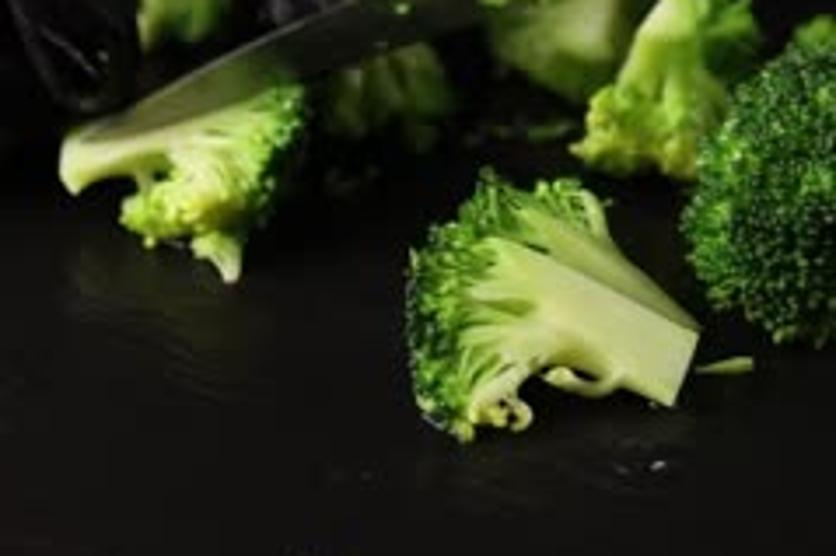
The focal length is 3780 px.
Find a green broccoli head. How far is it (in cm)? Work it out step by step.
Location: (533, 309)
Edges: (407, 302), (694, 323)
Apparent span = sqrt((694 - 407)**2 + (323 - 302)**2) = 288 px
True span ~ 5.5 cm
Depth = focal length * true span / apparent span = 3780 * 5.5 / 288 = 72.2 cm
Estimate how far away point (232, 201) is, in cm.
76.3
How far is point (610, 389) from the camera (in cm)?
72.1
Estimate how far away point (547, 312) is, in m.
0.722
